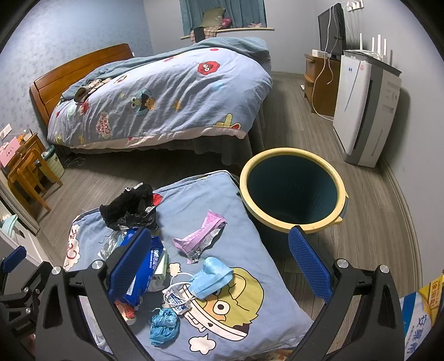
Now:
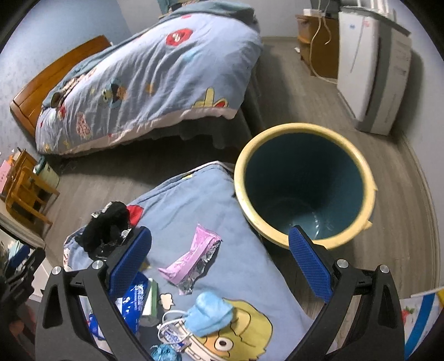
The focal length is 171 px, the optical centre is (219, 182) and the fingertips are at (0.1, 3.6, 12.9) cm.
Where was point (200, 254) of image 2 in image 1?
[209, 229]
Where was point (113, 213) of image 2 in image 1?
[141, 192]
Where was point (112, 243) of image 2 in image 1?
[136, 214]
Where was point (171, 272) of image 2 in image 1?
[185, 240]
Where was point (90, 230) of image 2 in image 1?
[119, 201]
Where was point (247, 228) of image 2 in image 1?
[247, 217]
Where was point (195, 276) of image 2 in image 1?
[203, 247]
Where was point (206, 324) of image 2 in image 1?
[210, 282]
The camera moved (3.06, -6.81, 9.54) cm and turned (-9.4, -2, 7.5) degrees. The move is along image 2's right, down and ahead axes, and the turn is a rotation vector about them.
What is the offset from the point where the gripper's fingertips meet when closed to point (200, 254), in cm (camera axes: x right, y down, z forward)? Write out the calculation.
In image 1: (209, 229)
Lens distortion: small
Without the rotation = (209, 229) rotated by (9.4, 2, -7.5) degrees = (219, 200)
Parallax in y = 200 - 254 = -54 px
Pixels from centre = 200 - 182 = 18 px
Depth = (focal length * move down - pixels from centre * move ahead) / parallax = (171 * (-6.81) - 18 * 9.54) / (-54) = (-1164.51 - 171.72) / (-54) = -1336.23 / (-54) = 24.7 cm
Right of the camera: about -2.9 cm
Down from the camera: about 11.1 cm
From the fingertips = (right, down, depth) - fingertips = (-2.9, 11.1, 24.7) - (0.1, 3.6, 12.9) = (-3.0, 7.5, 11.8) cm
Would closing now pinch that exact spot? no
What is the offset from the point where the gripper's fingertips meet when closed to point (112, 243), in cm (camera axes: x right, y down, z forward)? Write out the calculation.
In image 1: (136, 214)
Lens distortion: too large to triangulate
Depth by eye: about 23.4 cm
Right of the camera: about -18.1 cm
Down from the camera: about 10.3 cm
From the fingertips = (right, down, depth) - fingertips = (-18.1, 10.3, 23.4) - (0.1, 3.6, 12.9) = (-18.2, 6.7, 10.5) cm
Would closing now pinch that exact spot? no
